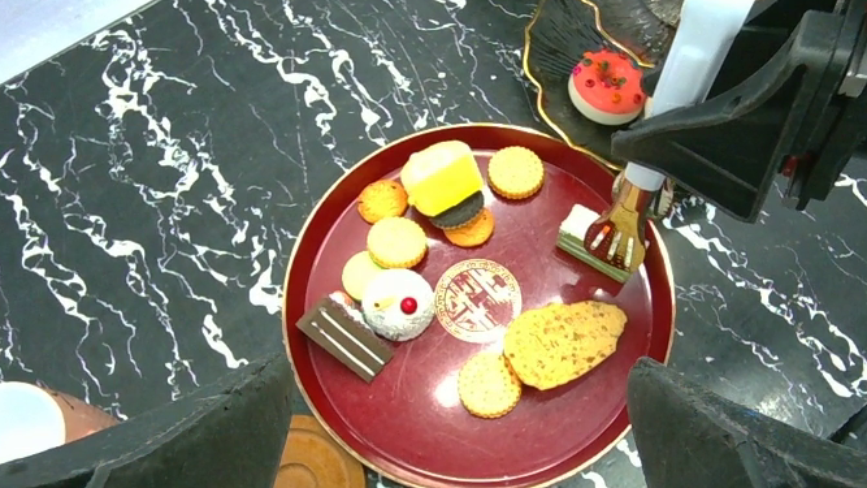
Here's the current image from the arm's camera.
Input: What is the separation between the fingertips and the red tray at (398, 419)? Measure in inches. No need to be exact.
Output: about 11 inches
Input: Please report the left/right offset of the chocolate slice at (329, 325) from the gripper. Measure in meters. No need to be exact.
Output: left by 0.10 meters
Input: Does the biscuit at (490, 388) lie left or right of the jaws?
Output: right
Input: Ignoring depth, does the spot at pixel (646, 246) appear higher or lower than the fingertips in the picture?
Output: higher
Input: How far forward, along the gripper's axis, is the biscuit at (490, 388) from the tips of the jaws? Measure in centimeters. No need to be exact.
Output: about 13 centimeters
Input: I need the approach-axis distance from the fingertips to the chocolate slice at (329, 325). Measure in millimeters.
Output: about 165 millimeters
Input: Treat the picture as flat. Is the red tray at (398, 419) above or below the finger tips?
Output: below
